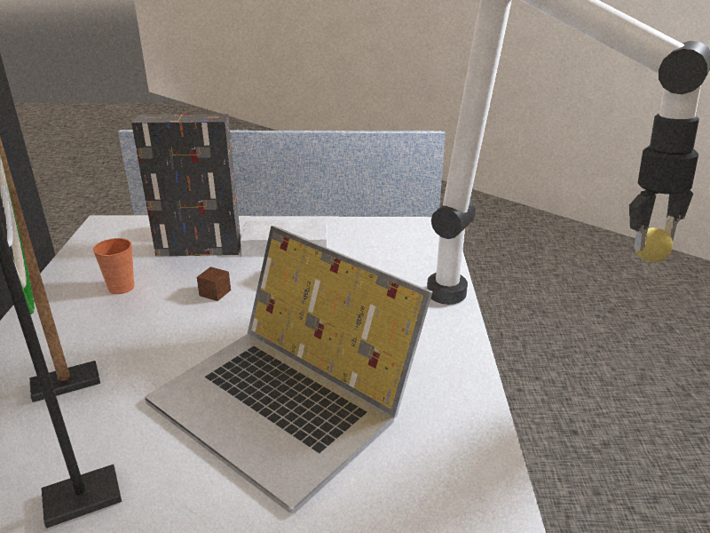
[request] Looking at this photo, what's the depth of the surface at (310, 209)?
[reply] 1.97 meters
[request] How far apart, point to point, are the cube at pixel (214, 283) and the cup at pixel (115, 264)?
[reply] 0.20 meters
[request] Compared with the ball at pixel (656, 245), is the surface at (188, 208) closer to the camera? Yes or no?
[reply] No
